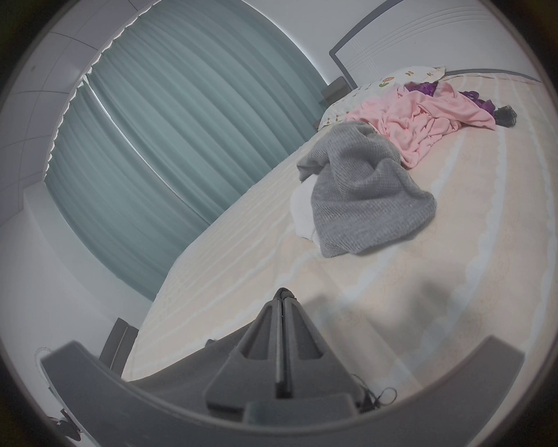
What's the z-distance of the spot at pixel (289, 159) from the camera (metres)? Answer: I'd estimate 0.83 metres.
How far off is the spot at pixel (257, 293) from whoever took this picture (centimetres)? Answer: It's about 21 centimetres away.
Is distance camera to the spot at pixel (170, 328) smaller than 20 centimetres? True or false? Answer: false
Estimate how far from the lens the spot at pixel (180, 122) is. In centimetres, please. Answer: Somewhere near 97 centimetres.
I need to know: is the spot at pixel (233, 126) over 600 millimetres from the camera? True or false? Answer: true
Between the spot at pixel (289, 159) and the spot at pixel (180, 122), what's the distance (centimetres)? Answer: Roughly 102 centimetres.
